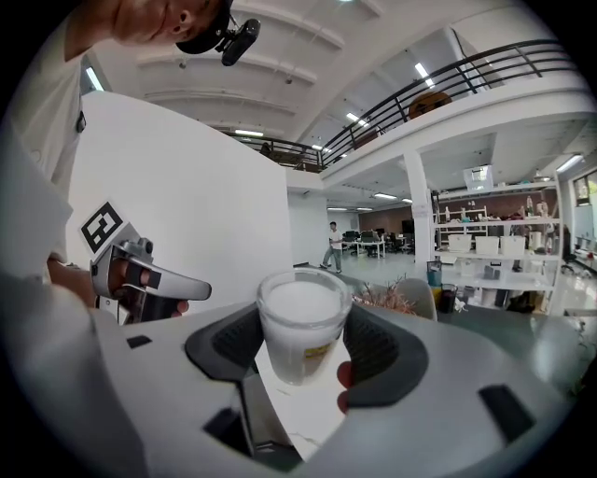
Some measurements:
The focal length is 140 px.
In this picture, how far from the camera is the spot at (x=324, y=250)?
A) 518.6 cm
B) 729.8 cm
A
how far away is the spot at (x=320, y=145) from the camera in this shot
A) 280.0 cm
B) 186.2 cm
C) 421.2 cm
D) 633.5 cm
D
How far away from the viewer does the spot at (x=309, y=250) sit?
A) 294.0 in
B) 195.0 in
B
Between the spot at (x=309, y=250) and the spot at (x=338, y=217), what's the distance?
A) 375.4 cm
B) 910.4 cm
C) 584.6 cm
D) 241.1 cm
D
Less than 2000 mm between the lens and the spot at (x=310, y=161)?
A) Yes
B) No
B
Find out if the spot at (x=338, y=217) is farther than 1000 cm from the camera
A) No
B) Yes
A
